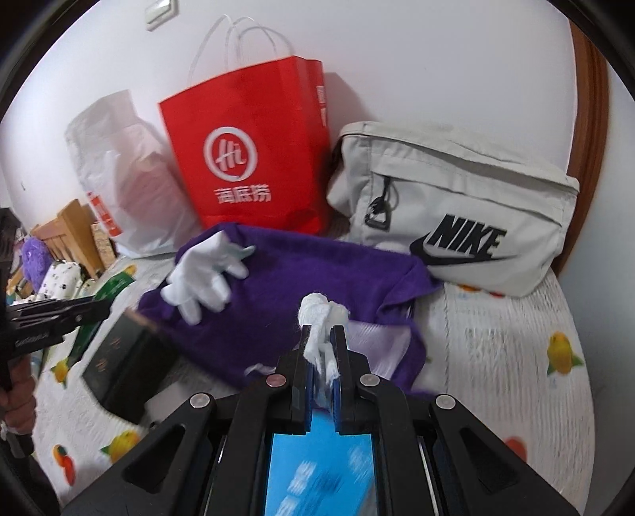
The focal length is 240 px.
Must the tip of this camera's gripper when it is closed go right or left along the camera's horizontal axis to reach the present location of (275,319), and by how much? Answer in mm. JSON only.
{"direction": "left", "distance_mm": 56}

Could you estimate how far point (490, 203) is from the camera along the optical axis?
0.22 meters

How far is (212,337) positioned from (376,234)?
9.23 inches

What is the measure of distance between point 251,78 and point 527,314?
46.5cm

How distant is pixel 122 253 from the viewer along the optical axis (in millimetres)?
423

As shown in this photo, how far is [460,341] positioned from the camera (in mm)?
233

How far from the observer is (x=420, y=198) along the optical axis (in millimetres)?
245

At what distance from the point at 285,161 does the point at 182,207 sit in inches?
9.00

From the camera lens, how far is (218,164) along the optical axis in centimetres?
31.0

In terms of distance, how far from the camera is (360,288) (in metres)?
0.30

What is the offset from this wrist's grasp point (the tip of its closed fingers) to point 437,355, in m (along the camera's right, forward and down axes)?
(0.120, 0.097, 0.053)

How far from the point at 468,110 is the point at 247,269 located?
0.43m

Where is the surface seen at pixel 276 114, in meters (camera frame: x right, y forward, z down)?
(-0.056, 0.249, -0.189)

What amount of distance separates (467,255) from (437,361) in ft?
0.41

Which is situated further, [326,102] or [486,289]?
[326,102]

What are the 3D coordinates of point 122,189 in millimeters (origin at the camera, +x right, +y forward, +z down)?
(-325, 281, -130)

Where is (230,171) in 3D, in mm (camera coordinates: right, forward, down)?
(-133, 315, -142)

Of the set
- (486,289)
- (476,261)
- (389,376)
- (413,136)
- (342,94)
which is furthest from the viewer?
(342,94)

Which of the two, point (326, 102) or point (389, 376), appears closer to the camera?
point (389, 376)

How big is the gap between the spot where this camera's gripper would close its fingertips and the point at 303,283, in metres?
0.19

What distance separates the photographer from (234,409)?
0.207ft

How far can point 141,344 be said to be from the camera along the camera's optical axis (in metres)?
0.20

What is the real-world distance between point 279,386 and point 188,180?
15.36 inches

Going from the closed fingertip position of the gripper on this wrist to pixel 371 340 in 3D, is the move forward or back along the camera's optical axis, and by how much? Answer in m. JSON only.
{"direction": "forward", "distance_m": 0.089}

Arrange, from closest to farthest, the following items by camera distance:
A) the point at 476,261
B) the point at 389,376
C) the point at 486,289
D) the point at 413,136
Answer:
1. the point at 389,376
2. the point at 413,136
3. the point at 476,261
4. the point at 486,289

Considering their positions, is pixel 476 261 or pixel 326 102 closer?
pixel 476 261

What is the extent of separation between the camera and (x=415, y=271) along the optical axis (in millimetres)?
271
